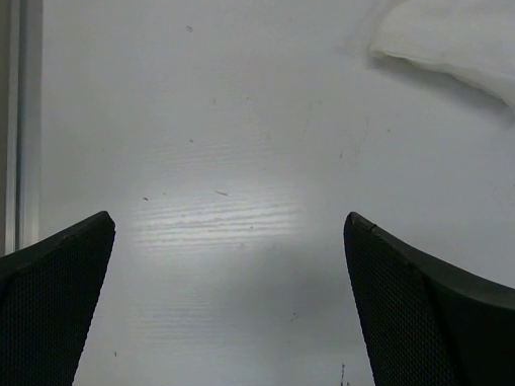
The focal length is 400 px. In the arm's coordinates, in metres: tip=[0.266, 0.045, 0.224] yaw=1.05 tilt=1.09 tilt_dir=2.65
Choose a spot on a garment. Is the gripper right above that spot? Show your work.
Garment: at (477, 15)
Going straight down, the gripper lands at: (250, 242)
Offset right in the picture ≈ 0.211 m
Offset up in the picture ≈ 0.204 m
Picture right, in the arm's axes = (cos(yaw), sin(yaw)) = (cos(1.05), sin(1.05)) = (0.498, 0.867)
Picture up, in the arm's axes = (-sin(yaw), cos(yaw)) = (-0.867, 0.498)
Move = offset right * picture right + offset up * picture up = 0.211 * (0.498, 0.867) + 0.204 * (-0.867, 0.498) = (-0.072, 0.285) m
Goal = tip + move = (0.266, 0.045) + (-0.072, 0.285) = (0.194, 0.330) m
Length of the move = sqrt((-0.072)^2 + 0.285^2) = 0.294 m
Lined up (within 0.02 m)? 0.294 >= 0.02, so no
